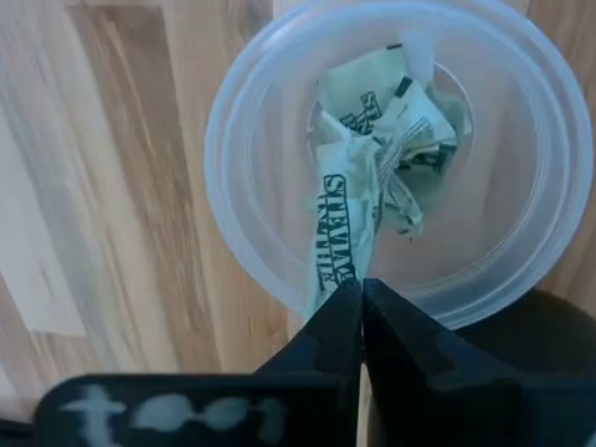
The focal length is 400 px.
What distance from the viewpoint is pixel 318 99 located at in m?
0.151

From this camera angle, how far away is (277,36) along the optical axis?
151mm

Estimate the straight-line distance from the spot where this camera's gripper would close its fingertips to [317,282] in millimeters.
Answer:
15

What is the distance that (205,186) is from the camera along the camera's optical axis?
190 mm

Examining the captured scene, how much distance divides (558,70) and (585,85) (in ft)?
0.039

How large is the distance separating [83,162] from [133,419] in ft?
0.626

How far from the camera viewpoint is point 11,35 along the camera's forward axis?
0.177m

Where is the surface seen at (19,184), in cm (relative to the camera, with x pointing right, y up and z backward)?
(-14.2, 2.0, -21.5)

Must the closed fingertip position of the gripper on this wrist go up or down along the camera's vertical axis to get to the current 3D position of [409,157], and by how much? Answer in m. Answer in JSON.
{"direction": "up", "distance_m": 0.043}

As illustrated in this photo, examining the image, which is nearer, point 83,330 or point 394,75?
point 394,75

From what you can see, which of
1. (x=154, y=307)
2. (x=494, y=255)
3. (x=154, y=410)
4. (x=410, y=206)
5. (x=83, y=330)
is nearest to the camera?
(x=154, y=410)

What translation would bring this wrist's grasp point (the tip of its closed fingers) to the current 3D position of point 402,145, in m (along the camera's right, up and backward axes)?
(0.015, 0.045, -0.020)

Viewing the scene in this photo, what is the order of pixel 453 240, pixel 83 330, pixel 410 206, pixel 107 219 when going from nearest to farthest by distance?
pixel 410 206 < pixel 453 240 < pixel 107 219 < pixel 83 330

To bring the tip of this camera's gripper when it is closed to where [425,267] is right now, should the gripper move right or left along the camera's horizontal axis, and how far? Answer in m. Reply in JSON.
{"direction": "right", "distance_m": 0.041}

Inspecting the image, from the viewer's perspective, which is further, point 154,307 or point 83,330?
point 83,330

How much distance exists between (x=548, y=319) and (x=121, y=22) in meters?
0.206

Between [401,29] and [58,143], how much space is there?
0.163m

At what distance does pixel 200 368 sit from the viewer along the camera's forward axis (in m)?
0.252

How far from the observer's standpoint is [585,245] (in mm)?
161

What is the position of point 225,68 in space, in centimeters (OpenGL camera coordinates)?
(-2.9, 6.2, -16.3)

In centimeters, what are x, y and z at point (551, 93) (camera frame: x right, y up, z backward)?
(9.1, 4.7, -13.7)

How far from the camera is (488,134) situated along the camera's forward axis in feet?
0.494

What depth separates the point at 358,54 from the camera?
5.80 inches

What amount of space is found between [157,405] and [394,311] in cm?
5.7

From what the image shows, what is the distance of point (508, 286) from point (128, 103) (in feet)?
0.555

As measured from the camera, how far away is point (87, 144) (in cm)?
19.4
